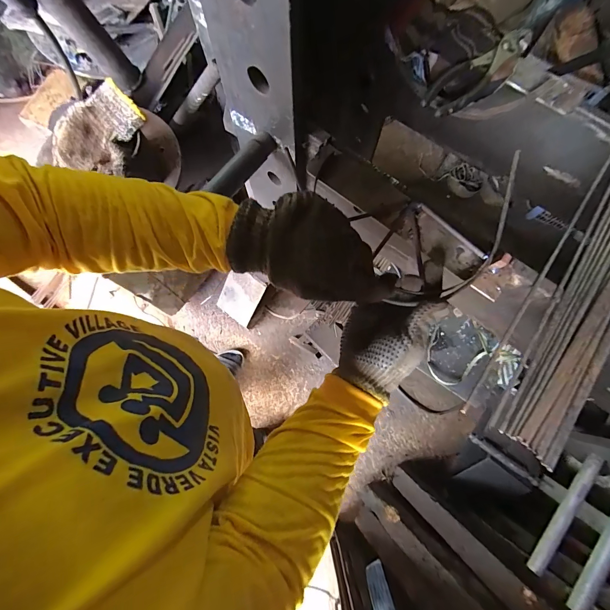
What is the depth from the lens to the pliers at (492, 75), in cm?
42.1
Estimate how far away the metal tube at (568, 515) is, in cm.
61.1
